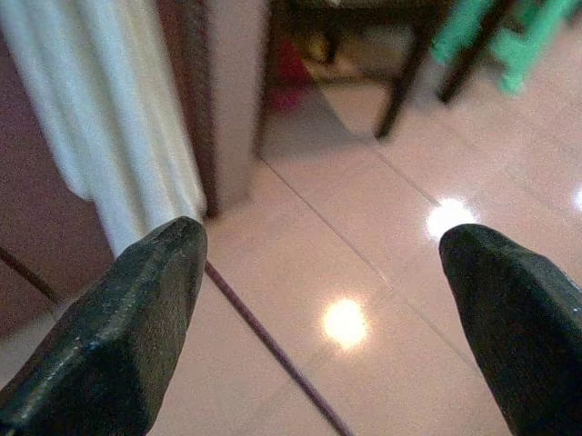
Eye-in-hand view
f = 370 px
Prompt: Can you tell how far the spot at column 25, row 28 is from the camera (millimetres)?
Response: roughly 277 mm

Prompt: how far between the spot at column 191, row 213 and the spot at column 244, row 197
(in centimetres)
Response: roughly 34.1 cm

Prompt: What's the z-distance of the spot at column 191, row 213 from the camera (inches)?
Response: roughly 21.8 in

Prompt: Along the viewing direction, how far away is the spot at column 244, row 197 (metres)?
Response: roughly 0.889 m

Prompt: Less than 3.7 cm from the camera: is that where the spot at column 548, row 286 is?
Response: no

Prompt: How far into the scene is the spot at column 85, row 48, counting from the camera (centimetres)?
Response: roughly 29.6 cm

